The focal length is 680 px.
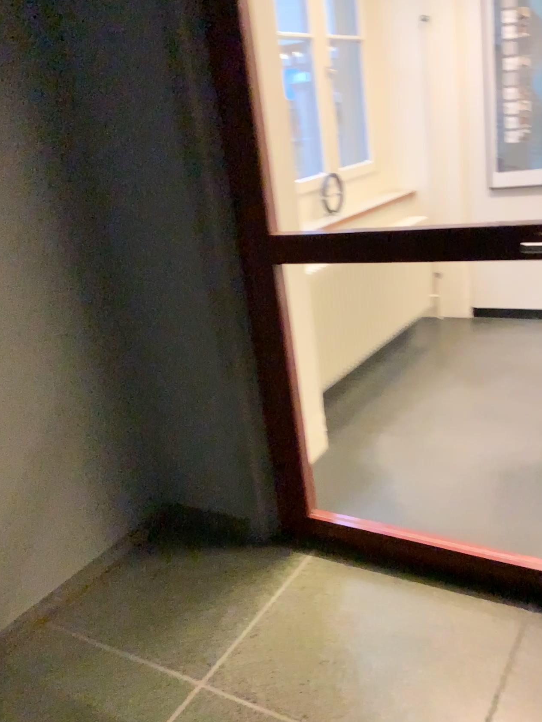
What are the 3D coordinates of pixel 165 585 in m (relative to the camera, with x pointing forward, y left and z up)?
(2.28, 0.35, -0.75)

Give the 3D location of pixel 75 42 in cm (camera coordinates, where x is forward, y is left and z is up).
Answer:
(211, 60, 98)

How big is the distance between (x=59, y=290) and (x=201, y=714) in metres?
1.34

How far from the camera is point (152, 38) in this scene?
1.92 metres

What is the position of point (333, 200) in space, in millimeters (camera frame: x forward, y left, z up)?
(4159, -377, 980)

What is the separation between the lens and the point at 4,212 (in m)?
2.04

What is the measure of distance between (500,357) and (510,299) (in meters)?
0.87

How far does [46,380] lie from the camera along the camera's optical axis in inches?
87.3

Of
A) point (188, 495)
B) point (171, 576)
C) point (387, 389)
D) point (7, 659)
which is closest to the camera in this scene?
point (7, 659)

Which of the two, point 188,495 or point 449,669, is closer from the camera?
point 449,669

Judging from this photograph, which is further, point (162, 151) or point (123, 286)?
point (123, 286)

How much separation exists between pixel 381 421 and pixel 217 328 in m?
1.32

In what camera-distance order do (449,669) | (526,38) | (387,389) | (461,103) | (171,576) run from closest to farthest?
(449,669) < (171,576) < (387,389) < (526,38) < (461,103)

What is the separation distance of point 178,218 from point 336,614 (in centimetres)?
130

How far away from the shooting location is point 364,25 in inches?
169

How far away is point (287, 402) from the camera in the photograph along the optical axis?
226 centimetres

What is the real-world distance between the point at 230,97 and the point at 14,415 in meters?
1.15

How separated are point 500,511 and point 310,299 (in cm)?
141

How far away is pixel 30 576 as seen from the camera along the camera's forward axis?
220 centimetres

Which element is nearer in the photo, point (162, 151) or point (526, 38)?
point (162, 151)

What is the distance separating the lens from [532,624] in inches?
74.1

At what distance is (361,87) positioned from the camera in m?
4.42

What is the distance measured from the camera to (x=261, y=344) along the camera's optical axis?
2187 mm
